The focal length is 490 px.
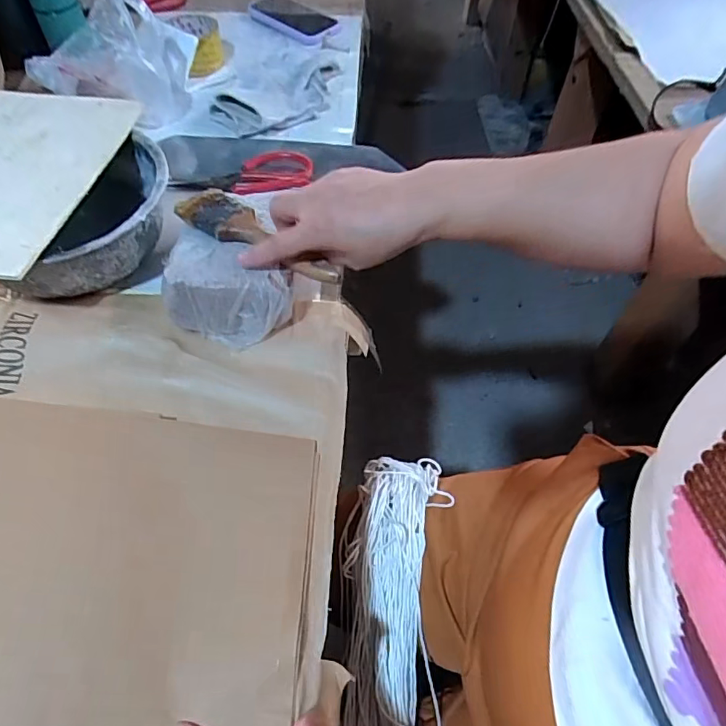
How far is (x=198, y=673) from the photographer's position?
27.9 cm

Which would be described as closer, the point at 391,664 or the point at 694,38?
the point at 391,664

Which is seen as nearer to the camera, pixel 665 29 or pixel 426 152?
pixel 665 29

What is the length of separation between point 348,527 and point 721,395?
34.9 centimetres

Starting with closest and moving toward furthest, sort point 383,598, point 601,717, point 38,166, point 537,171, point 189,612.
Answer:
point 601,717 → point 189,612 → point 537,171 → point 383,598 → point 38,166

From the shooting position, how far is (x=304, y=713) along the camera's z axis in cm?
27.8

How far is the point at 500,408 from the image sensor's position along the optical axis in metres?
1.256

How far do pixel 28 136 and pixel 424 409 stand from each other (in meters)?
0.963

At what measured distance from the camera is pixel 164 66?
0.710m

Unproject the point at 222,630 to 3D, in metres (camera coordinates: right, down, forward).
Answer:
(-0.095, 0.182, 0.300)

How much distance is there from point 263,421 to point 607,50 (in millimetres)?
1182

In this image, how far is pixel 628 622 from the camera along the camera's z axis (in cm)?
27.2

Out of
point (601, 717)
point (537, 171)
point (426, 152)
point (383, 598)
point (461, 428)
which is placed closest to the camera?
point (601, 717)

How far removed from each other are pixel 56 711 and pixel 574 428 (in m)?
1.191

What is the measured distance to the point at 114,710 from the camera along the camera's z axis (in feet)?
0.839

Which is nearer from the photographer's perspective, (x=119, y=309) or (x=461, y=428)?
(x=119, y=309)

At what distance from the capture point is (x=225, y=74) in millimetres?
808

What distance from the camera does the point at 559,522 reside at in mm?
361

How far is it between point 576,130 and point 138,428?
154.8cm

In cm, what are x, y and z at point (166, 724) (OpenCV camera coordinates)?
(-11.9, 22.1, 25.9)

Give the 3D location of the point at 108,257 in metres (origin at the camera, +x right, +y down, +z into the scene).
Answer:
(-0.240, -0.094, 0.460)

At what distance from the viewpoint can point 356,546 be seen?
45.6cm

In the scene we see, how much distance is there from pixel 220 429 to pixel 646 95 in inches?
45.48
